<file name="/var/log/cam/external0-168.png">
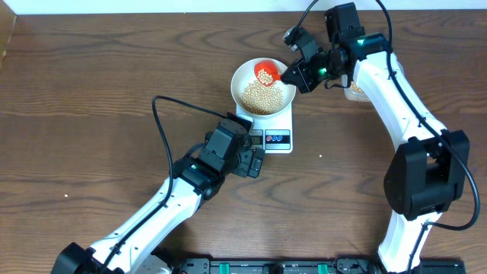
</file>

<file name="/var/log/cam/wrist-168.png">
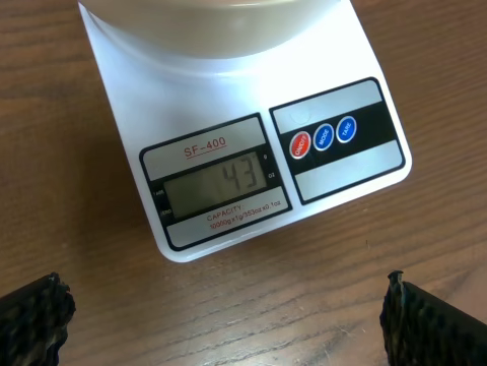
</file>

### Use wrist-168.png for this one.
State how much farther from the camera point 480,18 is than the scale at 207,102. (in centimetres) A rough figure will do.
~6 cm

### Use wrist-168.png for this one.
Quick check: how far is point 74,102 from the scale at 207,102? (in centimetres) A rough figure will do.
~8 cm

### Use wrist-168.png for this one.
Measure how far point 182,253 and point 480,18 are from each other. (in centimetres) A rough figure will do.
~26 cm

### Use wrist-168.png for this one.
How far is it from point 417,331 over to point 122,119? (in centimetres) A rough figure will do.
~15 cm

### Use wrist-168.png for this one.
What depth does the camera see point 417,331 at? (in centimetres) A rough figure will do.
~8 cm

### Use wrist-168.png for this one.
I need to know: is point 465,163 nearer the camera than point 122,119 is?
No

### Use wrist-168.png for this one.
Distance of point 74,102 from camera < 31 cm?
Yes

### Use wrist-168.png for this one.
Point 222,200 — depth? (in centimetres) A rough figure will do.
~17 cm

